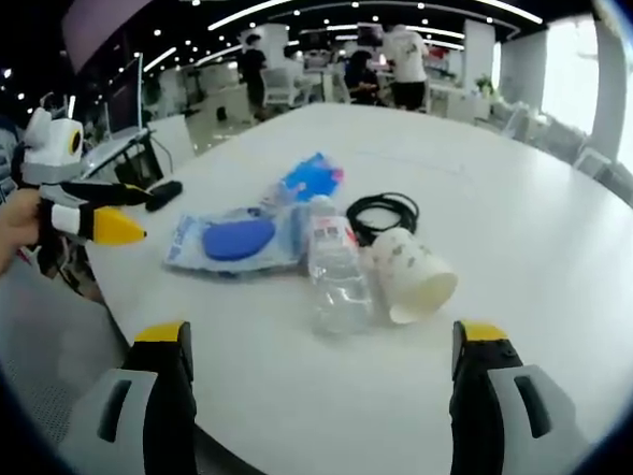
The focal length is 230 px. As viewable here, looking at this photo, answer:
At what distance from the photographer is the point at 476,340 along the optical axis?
72 mm

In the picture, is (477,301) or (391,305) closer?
(391,305)

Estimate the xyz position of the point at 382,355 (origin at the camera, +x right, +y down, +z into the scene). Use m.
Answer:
(0.059, 0.108, 0.182)

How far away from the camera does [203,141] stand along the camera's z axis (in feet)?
10.731

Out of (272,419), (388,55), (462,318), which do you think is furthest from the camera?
(388,55)

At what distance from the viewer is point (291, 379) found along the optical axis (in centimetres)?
17.1

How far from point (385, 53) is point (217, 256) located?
2.854 metres

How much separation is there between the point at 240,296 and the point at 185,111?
5.485m

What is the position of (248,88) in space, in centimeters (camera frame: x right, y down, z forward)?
(-105.8, -227.8, 286.5)

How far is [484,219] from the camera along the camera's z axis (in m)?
0.302

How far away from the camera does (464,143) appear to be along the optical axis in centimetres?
56.3

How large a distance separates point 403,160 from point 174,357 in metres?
0.519

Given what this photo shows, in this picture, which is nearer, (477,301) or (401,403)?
(401,403)

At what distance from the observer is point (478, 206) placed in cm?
32.7

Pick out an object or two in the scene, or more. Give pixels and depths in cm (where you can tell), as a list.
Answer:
- blue packet (308, 174): 37.6 cm
- white table (551, 241)
- tipped paper cup (412, 273): 17.6 cm
- coiled black cable (386, 210)
- clear plastic bottle (336, 270)

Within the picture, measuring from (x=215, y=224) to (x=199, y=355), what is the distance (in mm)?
201

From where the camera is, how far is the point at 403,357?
0.581 feet

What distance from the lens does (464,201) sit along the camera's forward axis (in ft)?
1.120
